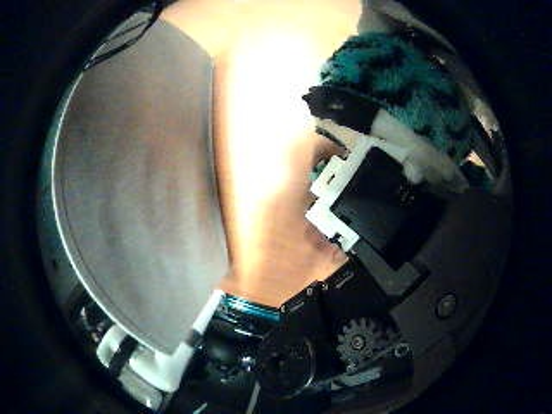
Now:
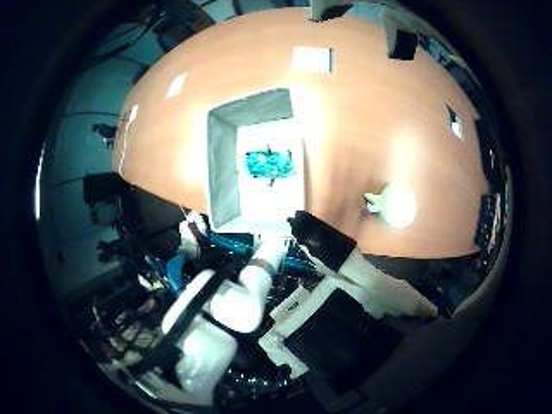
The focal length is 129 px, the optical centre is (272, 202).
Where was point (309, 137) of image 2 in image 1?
[230, 93]
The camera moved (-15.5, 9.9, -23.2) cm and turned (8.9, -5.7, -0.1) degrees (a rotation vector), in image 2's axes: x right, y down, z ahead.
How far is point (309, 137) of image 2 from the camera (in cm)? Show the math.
Same point in image 1: (230, 93)
Lens distortion: too large to triangulate
Depth by eye ≈ 37.4 cm
